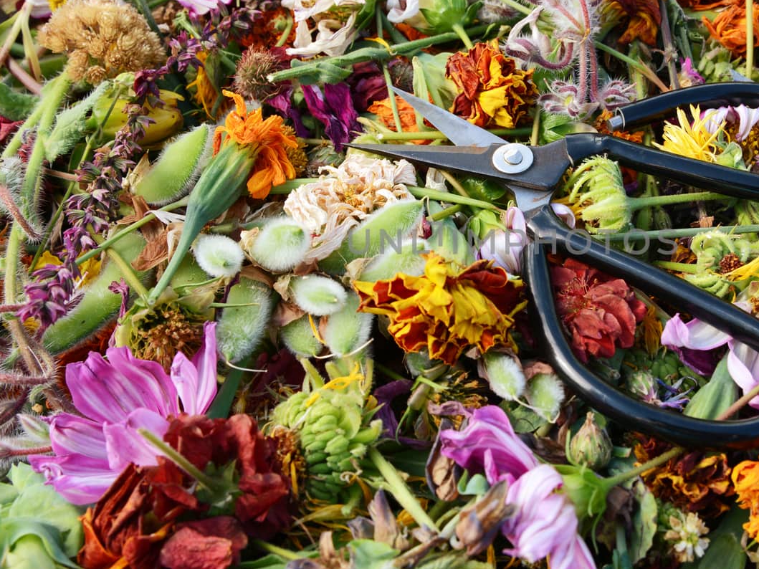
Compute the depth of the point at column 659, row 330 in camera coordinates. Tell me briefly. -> Looks like 40.2 cm.
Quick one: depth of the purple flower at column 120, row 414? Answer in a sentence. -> It's roughly 37.9 cm from the lens.
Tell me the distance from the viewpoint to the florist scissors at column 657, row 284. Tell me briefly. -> 38.3 cm, roughly.
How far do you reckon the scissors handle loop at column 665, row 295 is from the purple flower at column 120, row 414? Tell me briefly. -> approx 18.4 cm
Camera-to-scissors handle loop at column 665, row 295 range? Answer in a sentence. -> The depth is 38.6 cm.
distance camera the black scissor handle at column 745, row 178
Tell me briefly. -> Looks like 39.9 cm.
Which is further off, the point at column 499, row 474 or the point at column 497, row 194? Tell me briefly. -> Probably the point at column 497, row 194.
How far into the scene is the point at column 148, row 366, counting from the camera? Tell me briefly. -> Around 37.4 cm.
